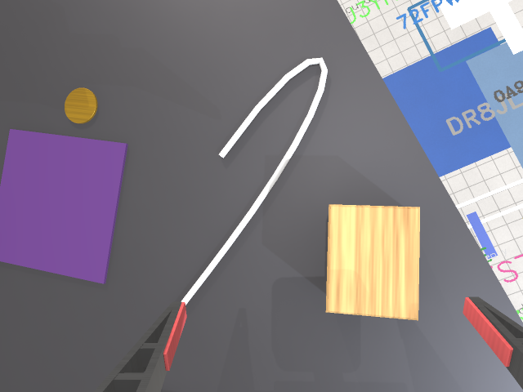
Homework: in the wrist camera image, how far above or below the gripper axis is the point at <38, 320> (cm)? 10.1 centimetres down
Does reaching the coin at <81, 105> mean moving the hand left or right? left
How far are you from the block at <373, 260>? Measure from the fingertips. (Unit: cm) approx. 7.8 centimetres
How far does the TCP still need to travel forward to reach the level of the tile at <60, 202> (cm)? approx. 15.0 centimetres
Check whether the tile at <60, 202> lies right of the TCP. True or false? false
Compute the left/right, up/down and forward/back components of the move to the point at <205, 334>, in the hand frame. (Unit: cm) 5.6 centimetres left, then 9.3 centimetres down, then 10.1 centimetres forward
Based on this wrist cam shot, is the point at <452, 289> left of where the TCP is now? True or false? false
